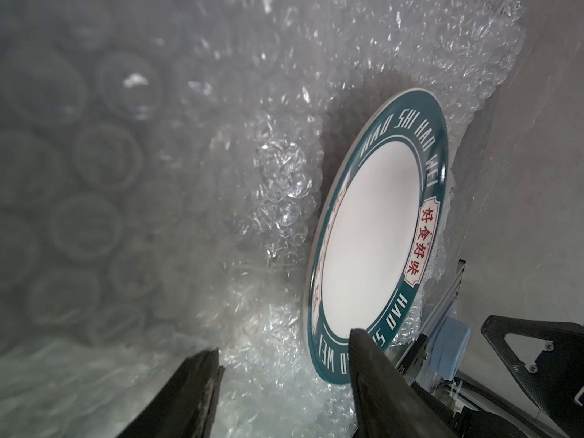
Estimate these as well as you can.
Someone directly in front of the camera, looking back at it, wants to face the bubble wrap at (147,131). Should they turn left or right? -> right
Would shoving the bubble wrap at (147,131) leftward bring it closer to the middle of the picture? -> no
